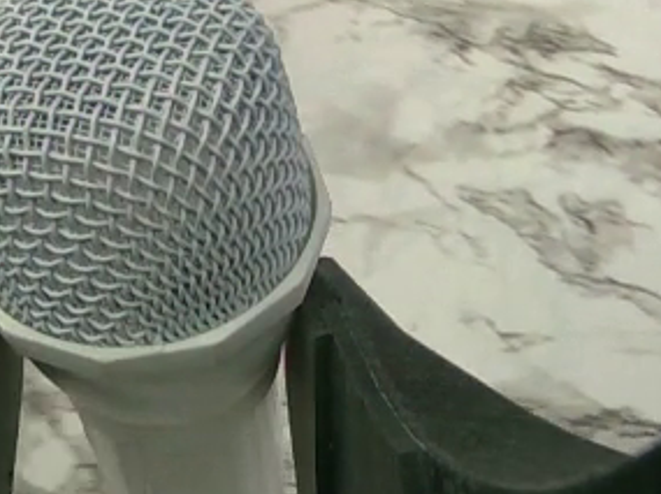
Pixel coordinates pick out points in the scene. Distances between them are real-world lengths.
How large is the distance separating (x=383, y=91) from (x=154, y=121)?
1.128ft

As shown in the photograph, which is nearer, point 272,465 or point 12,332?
point 12,332

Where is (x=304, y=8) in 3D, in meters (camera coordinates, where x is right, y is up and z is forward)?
(-0.013, 0.122, 0.458)

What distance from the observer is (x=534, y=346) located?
0.37 metres

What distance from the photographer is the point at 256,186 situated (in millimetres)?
105

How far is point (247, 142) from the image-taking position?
0.337ft

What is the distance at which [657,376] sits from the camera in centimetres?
36.6

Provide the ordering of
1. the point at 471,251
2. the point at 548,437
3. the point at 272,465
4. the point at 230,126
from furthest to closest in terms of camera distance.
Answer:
1. the point at 471,251
2. the point at 272,465
3. the point at 230,126
4. the point at 548,437

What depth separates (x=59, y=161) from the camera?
9.5 cm

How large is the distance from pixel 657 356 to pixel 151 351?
0.30 meters

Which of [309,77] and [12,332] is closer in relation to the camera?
[12,332]

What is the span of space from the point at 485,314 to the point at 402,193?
0.211 feet

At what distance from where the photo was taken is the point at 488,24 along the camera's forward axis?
44.4cm

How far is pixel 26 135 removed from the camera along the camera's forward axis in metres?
0.10

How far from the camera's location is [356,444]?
93 mm

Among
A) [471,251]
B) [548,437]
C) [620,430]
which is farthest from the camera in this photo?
[471,251]

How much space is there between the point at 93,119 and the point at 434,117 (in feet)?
1.11

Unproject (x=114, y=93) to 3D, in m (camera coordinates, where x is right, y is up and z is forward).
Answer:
(-0.023, 0.017, 0.096)

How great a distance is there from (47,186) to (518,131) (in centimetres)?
34.3

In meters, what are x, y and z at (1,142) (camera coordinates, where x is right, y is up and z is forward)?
(-0.036, 0.011, 0.096)

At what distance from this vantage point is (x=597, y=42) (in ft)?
1.42

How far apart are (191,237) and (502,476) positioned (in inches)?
1.92
